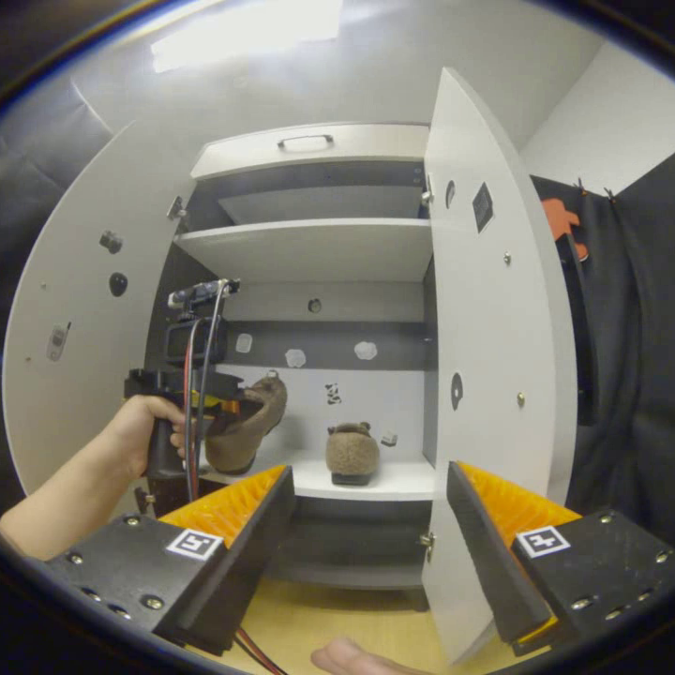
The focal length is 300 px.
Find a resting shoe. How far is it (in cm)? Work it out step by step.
Location: (352, 452)
Opposite edges: (325, 454), (379, 454)
Size in pixels = 379 - 325 = 54 px
Actual size ≈ 7.6 cm
Distance = focal length × actual size / size in pixels = 300 × 7.6 / 54 = 42.2 cm
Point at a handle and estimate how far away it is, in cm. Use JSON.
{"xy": [305, 142], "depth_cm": 47.1}
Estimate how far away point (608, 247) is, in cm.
76.5
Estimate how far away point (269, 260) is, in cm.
58.1
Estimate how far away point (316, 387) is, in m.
0.66
